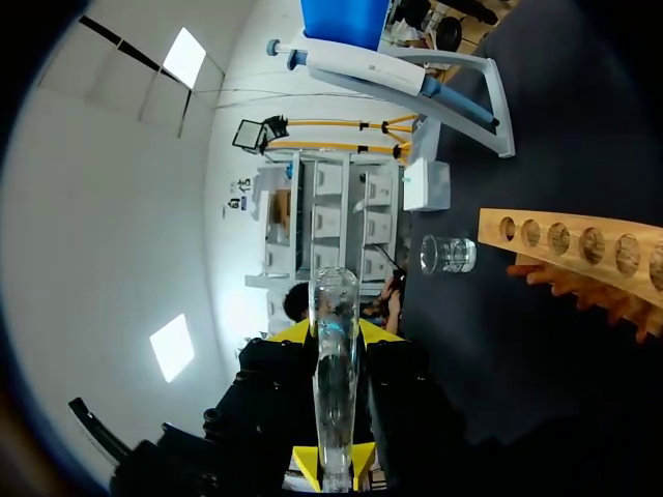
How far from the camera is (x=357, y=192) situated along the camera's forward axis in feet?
7.050

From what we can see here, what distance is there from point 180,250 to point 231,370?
1.980 m

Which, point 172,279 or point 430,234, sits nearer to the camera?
point 430,234

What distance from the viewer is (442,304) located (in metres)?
0.414

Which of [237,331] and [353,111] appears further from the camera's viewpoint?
[237,331]

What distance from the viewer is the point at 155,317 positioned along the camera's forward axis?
1.470 metres

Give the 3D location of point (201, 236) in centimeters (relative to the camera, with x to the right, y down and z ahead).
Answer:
(-163.7, -6.5, 231.3)

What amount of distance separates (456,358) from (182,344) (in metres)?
2.567

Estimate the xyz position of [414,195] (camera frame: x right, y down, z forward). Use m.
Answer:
(0.172, -0.102, 0.448)

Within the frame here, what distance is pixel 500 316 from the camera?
0.226 m

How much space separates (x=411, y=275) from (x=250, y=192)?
2135mm

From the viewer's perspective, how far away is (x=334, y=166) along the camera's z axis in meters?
1.734

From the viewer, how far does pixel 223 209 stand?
2.314 metres

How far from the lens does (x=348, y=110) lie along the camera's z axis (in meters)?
2.119

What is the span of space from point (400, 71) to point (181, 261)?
8.296 feet

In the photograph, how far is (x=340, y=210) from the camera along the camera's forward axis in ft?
5.899

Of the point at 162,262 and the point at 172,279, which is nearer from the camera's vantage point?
the point at 162,262

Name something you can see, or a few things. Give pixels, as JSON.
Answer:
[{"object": "beaker", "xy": [448, 254]}]
